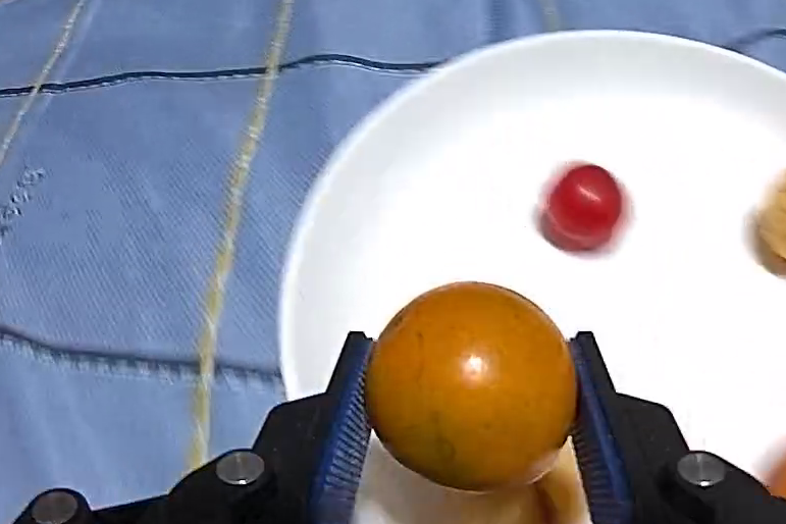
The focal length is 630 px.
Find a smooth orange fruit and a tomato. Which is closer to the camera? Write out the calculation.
Smooth orange fruit: at (468, 378), depth ≈ 9.5 cm
Tomato: at (581, 212), depth ≈ 22.0 cm
Depths: 9.5 < 22.0
Answer: smooth orange fruit
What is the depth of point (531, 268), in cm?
22.9
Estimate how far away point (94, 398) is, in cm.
19.5
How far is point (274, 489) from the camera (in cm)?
7.9
